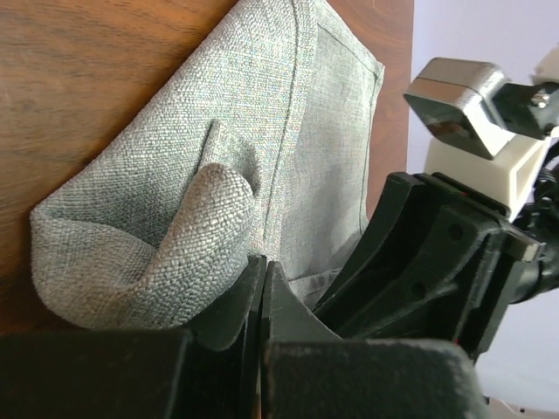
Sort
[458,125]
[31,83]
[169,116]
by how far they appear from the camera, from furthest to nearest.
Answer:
1. [458,125]
2. [169,116]
3. [31,83]

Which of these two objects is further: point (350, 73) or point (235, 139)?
point (350, 73)

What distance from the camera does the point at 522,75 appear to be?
535 millimetres

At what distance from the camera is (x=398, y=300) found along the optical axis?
0.162 m

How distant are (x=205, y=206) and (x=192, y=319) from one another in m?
0.028

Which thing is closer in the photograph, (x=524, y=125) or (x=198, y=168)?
(x=198, y=168)

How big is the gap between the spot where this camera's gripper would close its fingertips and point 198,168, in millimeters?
56

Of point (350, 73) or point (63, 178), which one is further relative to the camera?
point (350, 73)

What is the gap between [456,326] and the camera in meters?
0.159

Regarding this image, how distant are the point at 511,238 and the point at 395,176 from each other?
65 millimetres

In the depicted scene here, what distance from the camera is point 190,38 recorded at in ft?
0.375

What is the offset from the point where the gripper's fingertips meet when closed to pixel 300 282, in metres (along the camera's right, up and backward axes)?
(0.017, -0.018, -0.058)

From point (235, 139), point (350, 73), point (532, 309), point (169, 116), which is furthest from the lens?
point (532, 309)

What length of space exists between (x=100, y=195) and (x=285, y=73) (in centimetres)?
9.3

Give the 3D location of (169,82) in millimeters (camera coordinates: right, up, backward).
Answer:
(-36, 40, -104)

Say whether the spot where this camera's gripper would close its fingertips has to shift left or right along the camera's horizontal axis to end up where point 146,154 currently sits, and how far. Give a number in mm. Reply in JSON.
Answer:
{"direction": "left", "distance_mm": 31}

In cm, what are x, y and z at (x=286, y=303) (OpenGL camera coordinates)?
(0.0, -2.6, -9.6)

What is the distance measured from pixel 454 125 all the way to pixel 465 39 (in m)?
0.514

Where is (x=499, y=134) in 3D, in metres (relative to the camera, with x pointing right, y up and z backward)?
(0.095, 0.034, -0.150)

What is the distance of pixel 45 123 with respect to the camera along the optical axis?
77mm

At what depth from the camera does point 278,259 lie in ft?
0.583

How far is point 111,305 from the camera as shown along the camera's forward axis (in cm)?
7.5

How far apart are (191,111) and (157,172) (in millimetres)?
23

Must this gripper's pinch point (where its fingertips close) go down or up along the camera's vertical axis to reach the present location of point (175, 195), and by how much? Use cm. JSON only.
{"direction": "up", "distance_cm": 3.0}

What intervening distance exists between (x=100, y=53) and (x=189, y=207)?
1.80 inches

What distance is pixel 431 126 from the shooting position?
0.575 feet

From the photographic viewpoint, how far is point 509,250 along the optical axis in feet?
0.478
